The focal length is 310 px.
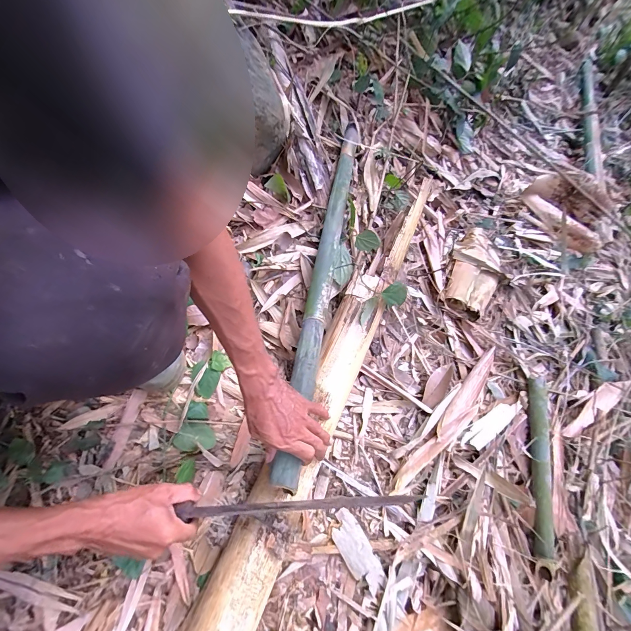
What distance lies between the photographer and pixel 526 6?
1.754m

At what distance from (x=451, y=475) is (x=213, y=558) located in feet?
1.452

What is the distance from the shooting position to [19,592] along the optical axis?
15.58 inches

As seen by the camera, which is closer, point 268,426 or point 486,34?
point 268,426

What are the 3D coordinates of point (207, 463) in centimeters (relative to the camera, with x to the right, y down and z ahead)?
(-16.7, 23.0, 48.5)

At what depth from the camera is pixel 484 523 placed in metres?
0.545

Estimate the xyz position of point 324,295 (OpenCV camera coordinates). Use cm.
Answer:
(1.6, -3.6, 57.1)

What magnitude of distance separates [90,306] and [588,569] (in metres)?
0.732

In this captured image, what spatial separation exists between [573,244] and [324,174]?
848 millimetres

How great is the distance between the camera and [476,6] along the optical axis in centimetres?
105.7

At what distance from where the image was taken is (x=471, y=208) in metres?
1.051

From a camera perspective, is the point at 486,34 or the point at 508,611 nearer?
the point at 508,611

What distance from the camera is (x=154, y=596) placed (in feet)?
1.378

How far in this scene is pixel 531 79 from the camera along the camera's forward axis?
166.7cm

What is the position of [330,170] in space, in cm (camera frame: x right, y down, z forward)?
(4.0, -37.9, 81.5)

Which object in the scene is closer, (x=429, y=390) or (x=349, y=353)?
(x=349, y=353)

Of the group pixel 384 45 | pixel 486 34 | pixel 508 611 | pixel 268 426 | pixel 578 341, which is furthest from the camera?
pixel 486 34

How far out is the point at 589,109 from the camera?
1.708 metres

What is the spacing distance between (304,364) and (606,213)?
1.232 metres

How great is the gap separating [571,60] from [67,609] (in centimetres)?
314.2

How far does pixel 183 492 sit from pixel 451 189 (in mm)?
1121

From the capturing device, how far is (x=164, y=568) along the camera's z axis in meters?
0.438

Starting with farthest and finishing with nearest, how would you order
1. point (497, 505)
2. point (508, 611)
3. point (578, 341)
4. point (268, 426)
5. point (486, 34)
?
1. point (486, 34)
2. point (578, 341)
3. point (497, 505)
4. point (508, 611)
5. point (268, 426)
